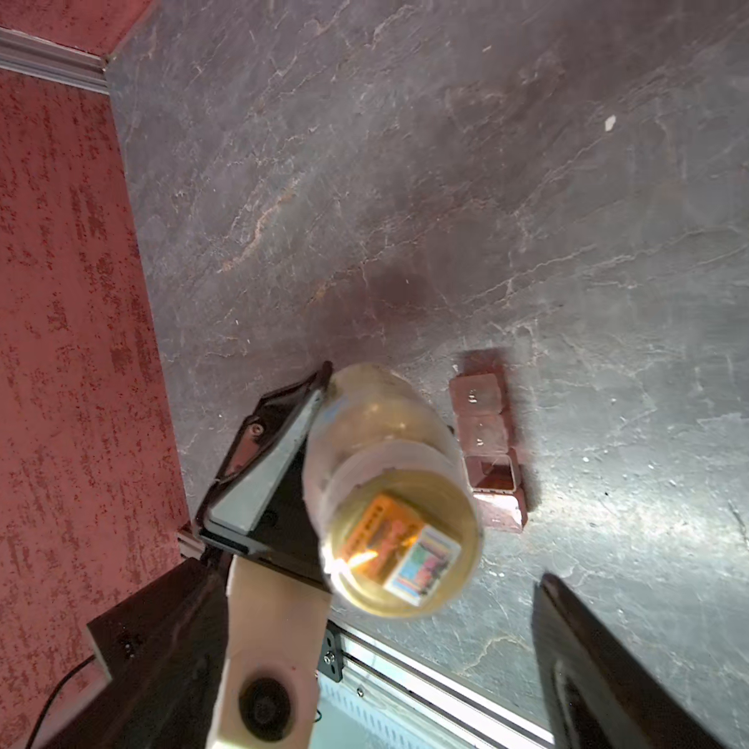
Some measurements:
Query: I need to point straight at the bottle at (388, 495). How much left/right, how much up/down? In inches, please.
Result: Right 0.2 inches / up 0.7 inches.
Query: Along the approach direction, how far is the bottle at (388, 495) past the fingertips? In inches, please.
Result: 0.5 inches.
